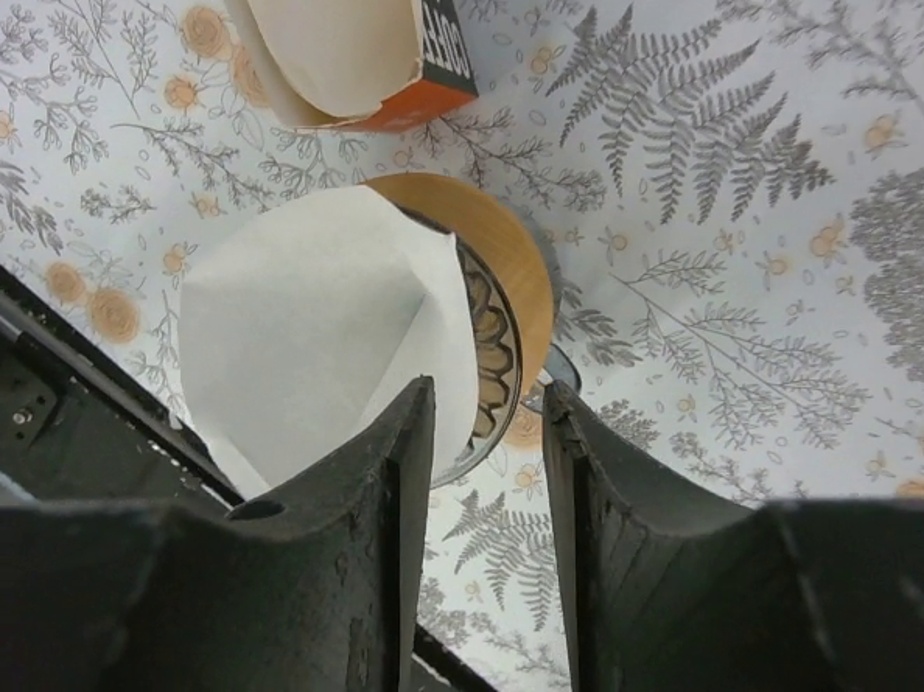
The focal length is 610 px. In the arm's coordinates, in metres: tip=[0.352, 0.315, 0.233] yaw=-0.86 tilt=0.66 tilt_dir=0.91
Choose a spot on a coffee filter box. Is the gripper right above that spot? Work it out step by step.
Coffee filter box: at (350, 34)
Where the gripper would land: (514, 331)
Gap right in the image ≈ -0.070 m
Gap up in the image ≈ 0.105 m
Image right, in the arm's axes = (cos(yaw), sin(yaw)) = (cos(-0.86), sin(-0.86)) = (0.652, -0.758)
Image up, in the arm's axes = (-sin(yaw), cos(yaw)) = (0.758, 0.652)
Move = gap right × image right + gap up × image up = -0.070 × (0.652, -0.758) + 0.105 × (0.758, 0.652) = (0.034, 0.122) m
Target = tip + move = (0.352, 0.315) + (0.034, 0.122) = (0.386, 0.437) m
Distance to move = √(0.034² + 0.122²) = 0.127 m
Lined up (within 0.02 m)? 0.127 ≥ 0.02, so no
